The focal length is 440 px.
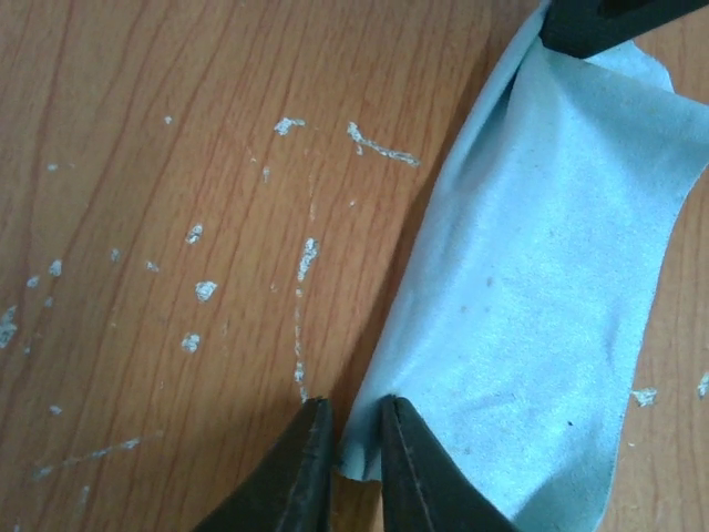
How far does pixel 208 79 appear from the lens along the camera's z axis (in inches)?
4.31

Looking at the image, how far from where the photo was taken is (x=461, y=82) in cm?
11.7

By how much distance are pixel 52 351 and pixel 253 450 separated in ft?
0.162

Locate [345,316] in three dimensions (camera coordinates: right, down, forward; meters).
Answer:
(-0.001, 0.012, 0.103)

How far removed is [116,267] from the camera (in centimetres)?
9.9

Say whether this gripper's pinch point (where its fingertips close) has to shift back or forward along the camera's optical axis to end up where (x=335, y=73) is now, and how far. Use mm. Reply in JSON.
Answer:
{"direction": "forward", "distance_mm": 19}

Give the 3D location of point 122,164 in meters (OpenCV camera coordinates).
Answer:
(-0.055, -0.025, 0.103)

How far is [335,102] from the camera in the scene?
112 millimetres

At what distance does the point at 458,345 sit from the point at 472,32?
0.087m

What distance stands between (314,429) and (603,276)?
0.083m

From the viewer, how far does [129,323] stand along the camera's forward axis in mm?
97

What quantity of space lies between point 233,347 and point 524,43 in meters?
0.108

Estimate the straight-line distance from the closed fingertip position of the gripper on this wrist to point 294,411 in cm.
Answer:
1.5

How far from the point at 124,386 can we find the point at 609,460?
11.4 centimetres

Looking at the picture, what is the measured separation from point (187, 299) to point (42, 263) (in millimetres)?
34

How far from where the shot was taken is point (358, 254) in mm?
106

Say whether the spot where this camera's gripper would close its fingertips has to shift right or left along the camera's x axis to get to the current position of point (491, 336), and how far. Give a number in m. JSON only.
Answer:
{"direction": "right", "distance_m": 0.032}

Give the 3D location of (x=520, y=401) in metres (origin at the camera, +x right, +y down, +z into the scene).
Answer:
(0.040, 0.032, 0.102)

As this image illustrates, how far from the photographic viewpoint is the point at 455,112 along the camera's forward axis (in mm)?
116

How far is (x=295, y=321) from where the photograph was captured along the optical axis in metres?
0.102

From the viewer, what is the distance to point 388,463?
65 millimetres

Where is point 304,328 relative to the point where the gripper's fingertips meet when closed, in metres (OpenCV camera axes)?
(-0.012, -0.021, 0.006)
